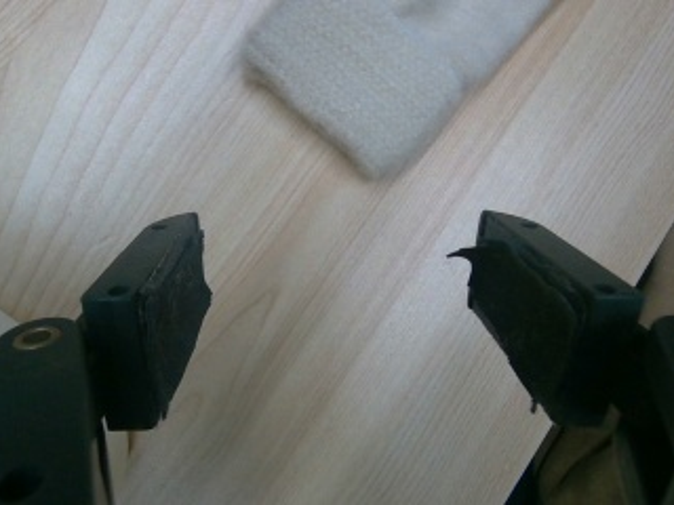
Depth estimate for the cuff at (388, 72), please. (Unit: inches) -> Estimated at 6.7 inches.
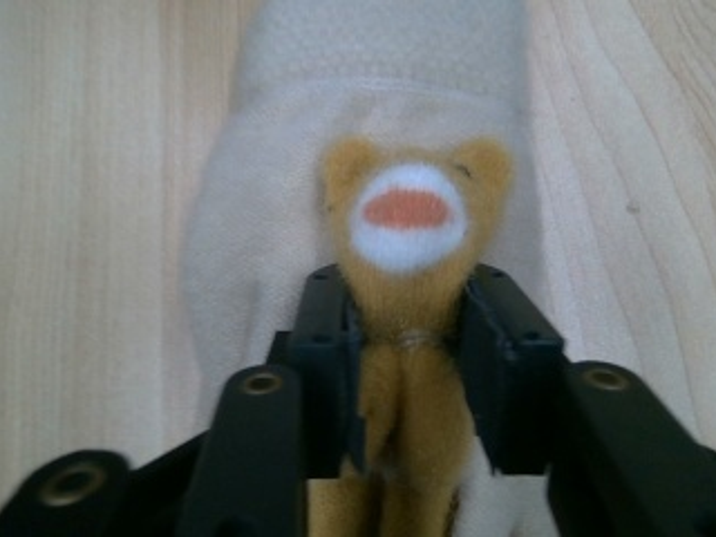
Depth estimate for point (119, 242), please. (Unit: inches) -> Estimated at 6.0 inches.
